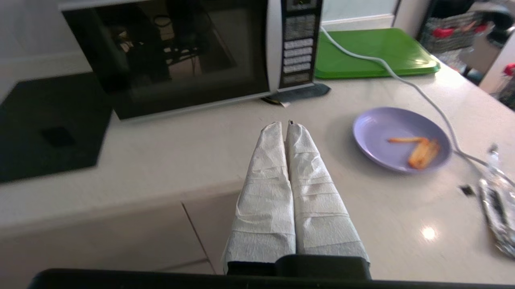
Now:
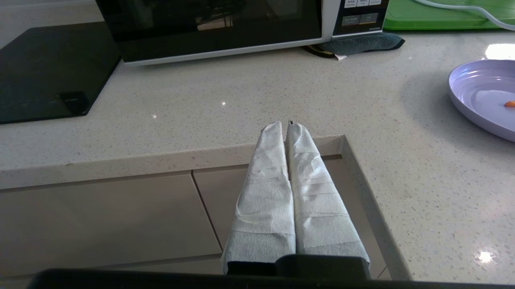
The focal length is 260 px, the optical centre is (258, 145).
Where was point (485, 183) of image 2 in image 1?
[369, 196]
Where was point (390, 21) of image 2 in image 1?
[320, 72]
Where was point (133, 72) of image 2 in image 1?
[126, 125]
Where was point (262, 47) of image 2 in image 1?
[227, 102]
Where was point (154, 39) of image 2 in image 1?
[145, 104]
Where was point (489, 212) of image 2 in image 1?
[368, 214]
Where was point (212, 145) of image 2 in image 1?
[198, 184]
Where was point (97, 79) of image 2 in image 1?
[98, 133]
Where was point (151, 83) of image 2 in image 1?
[143, 134]
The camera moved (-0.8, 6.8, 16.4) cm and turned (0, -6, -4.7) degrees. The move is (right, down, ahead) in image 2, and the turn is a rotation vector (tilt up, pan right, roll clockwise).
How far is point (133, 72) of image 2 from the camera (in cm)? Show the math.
Same point in image 1: (126, 125)
Lens distortion: small
Corrected for the turn = (126, 125) rotated by (0, 6, 4.7) degrees = (161, 117)
Disparity in y = 117 - 72 = 45 px
Pixels from centre = 117 - 145 = -28 px
Depth = (focal length · move down - pixels from centre · move ahead) / disparity = (260 · 6.8 - (-28) · 16.4) / 45 = (1768 - (-459.2)) / 45 = 2227.2 / 45 = 49.5 cm
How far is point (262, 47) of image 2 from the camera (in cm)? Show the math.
Same point in image 1: (227, 102)
Lens distortion: small
Corrected for the turn = (227, 102) rotated by (0, 6, 4.7) degrees = (258, 101)
Disparity in y = 101 - 47 = 54 px
Pixels from centre = 101 - 145 = -44 px
Depth = (focal length · move down - pixels from centre · move ahead) / disparity = (260 · 6.8 - (-44) · 16.4) / 54 = (1768 - (-721.6)) / 54 = 2489.6 / 54 = 46.1 cm
